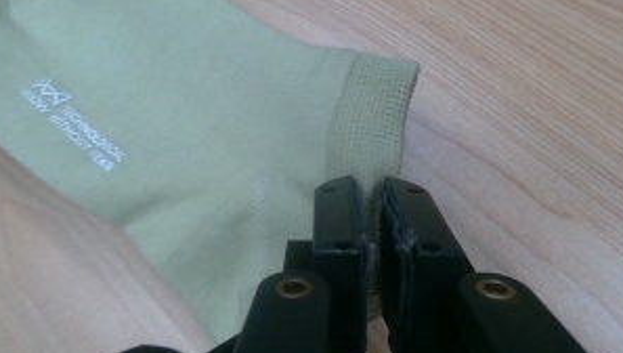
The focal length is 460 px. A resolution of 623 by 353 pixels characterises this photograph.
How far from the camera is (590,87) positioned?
16.0 cm

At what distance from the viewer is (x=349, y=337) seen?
75 millimetres

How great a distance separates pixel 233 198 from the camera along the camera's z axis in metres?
0.141

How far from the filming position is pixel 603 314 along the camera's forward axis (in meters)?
0.133

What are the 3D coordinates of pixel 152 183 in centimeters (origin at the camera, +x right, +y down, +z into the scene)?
(-5.2, 0.3, 14.9)

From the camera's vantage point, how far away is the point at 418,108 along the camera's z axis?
0.536 ft

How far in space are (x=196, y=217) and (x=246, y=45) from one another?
71 mm

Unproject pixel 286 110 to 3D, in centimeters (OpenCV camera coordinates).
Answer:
(-0.8, -2.1, 15.0)

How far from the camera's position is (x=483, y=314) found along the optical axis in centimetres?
6.5

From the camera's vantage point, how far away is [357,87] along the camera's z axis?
0.110m

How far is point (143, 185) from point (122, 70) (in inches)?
2.02

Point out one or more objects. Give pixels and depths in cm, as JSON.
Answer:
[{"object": "sock", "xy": [173, 125], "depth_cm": 16.1}, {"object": "ribbed cuff", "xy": [372, 104], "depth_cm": 10.7}]

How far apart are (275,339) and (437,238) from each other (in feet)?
0.111

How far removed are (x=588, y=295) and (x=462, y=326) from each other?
9.2 cm

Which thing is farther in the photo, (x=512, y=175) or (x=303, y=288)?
(x=512, y=175)

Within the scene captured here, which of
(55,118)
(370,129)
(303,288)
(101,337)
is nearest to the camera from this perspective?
(303,288)

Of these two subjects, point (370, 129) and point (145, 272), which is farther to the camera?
point (145, 272)

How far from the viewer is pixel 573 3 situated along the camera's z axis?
0.173 metres
